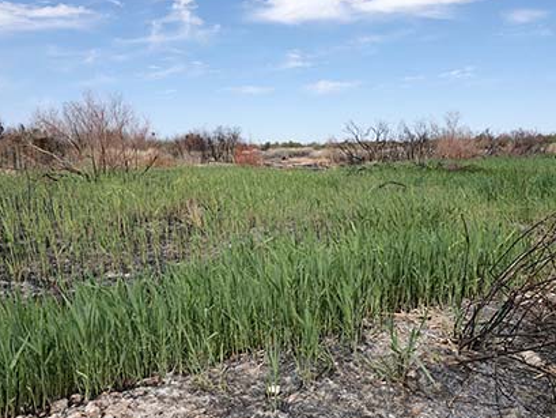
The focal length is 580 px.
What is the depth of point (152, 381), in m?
2.393
